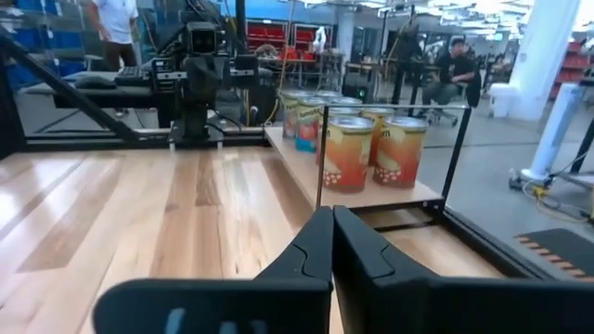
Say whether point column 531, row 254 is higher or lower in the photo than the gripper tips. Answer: lower
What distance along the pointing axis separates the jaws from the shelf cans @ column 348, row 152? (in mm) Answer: ~301 mm
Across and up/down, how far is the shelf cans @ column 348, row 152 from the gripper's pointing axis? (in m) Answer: right by 0.055 m, then down by 0.068 m
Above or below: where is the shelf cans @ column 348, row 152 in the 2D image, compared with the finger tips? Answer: above
